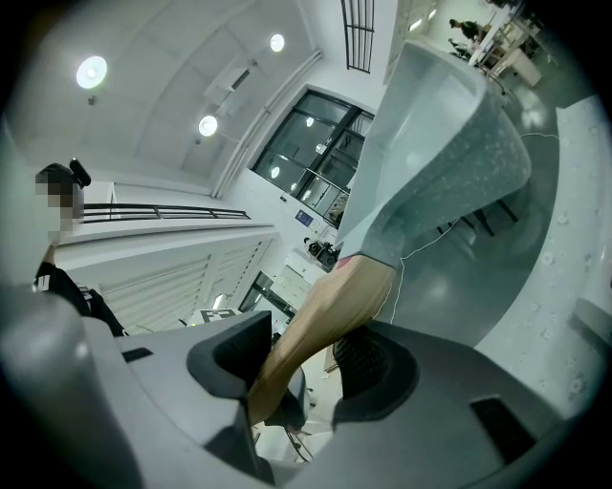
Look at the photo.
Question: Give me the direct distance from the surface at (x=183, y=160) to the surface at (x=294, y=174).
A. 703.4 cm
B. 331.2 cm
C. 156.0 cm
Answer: B

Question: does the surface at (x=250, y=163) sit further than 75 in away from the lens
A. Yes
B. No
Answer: A

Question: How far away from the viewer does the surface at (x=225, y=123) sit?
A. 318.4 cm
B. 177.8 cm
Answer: A

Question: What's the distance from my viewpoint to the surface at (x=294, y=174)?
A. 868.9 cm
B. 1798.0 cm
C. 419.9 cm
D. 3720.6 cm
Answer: C

